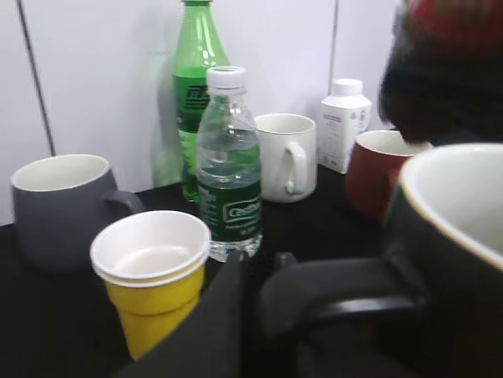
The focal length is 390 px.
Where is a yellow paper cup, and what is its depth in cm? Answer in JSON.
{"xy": [149, 256], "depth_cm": 26.7}
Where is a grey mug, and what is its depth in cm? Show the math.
Pixel: (67, 196)
Edges: (21, 245), (111, 169)
Apparent size = sqrt((111 - 21)^2 + (245 - 169)^2) = 118 px
Physical size ≈ 9.9 cm
Distance = focal length * physical size / apparent size = 390 * 9.9 / 118 = 32.7 cm
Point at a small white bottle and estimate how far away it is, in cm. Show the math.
Pixel: (344, 110)
Edges: (321, 164), (360, 81)
Apparent size = sqrt((360 - 321)^2 + (164 - 81)^2) = 92 px
Physical size ≈ 13.0 cm
Distance = focal length * physical size / apparent size = 390 * 13.0 / 92 = 55.1 cm
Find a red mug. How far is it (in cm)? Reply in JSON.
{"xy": [378, 153], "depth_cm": 39.7}
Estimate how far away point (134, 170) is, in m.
0.475
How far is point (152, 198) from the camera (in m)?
0.472
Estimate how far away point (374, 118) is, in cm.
68.8
